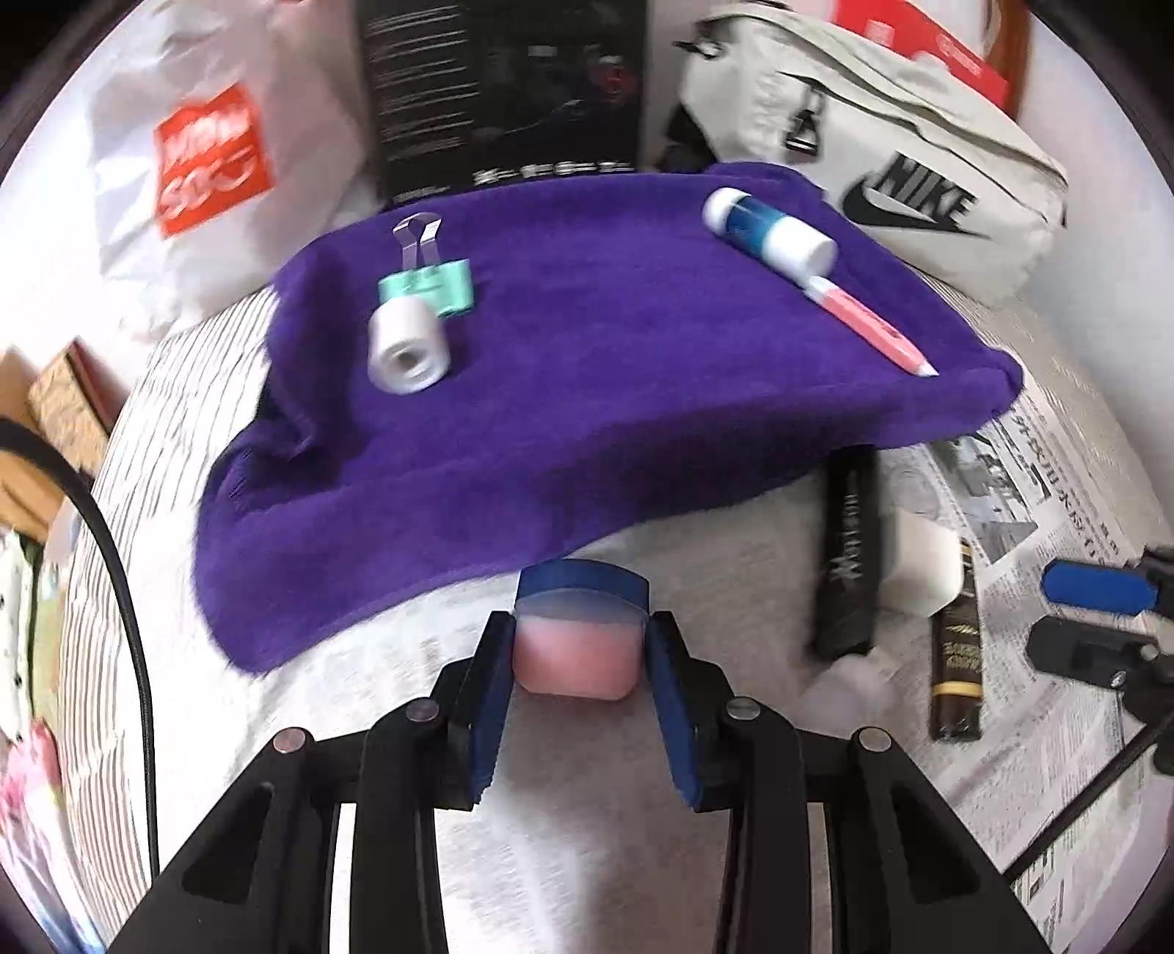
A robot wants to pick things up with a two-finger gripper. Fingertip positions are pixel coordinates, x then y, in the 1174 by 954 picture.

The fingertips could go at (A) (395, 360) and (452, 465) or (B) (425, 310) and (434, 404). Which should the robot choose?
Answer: B

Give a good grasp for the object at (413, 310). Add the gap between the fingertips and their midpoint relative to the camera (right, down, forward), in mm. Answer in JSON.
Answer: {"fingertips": [[356, 374], [472, 338]], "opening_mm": 53, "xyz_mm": [-71, -65, 173]}

